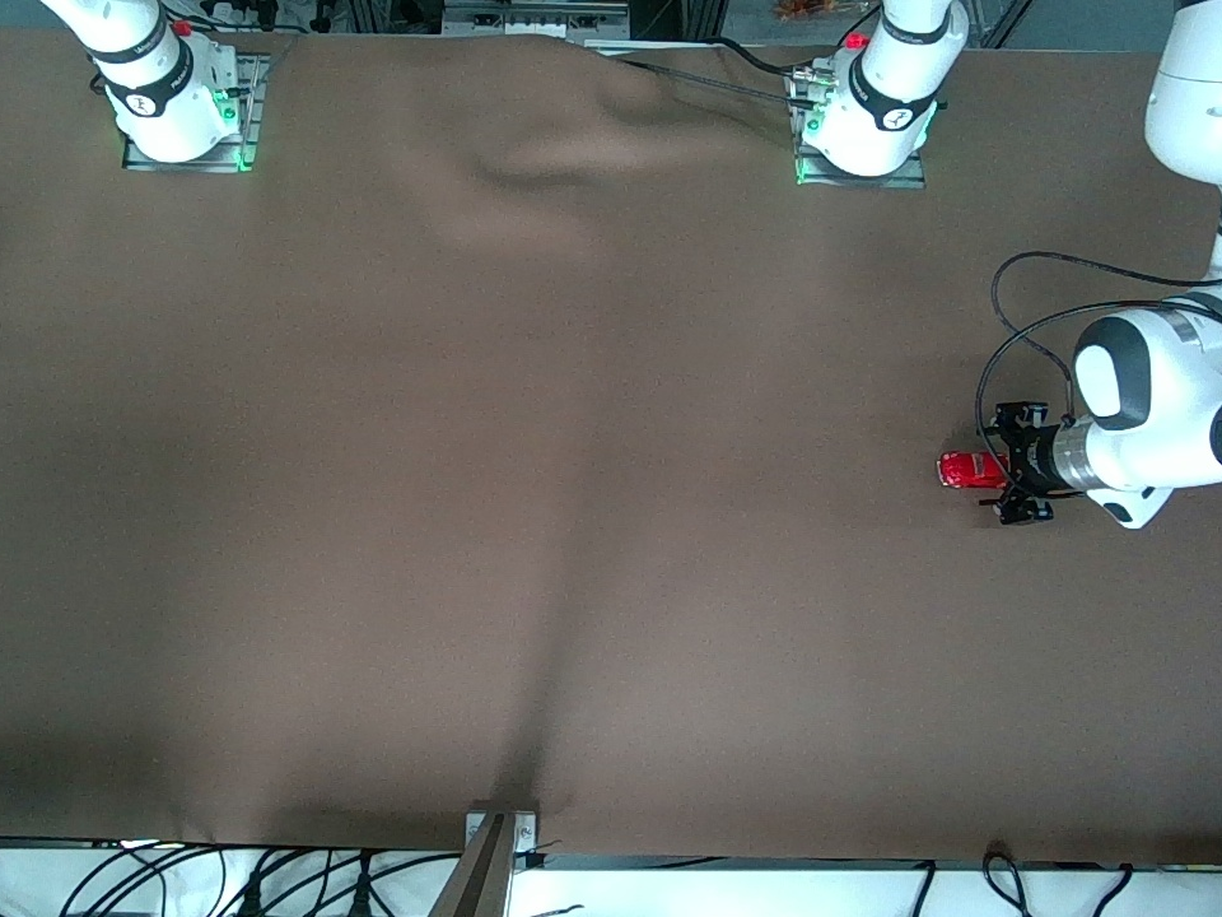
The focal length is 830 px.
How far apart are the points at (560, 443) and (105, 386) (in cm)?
63.0
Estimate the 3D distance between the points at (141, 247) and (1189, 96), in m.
1.209
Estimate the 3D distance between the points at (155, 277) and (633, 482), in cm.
74.0
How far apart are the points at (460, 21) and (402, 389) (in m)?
1.483
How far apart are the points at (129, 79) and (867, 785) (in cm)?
129.9
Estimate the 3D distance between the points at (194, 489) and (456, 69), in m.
0.753
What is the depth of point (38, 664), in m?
1.020
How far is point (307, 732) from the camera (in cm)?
99.4
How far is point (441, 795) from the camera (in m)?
0.975
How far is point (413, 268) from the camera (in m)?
1.198
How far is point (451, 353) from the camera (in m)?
1.157
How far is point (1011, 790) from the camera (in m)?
0.976
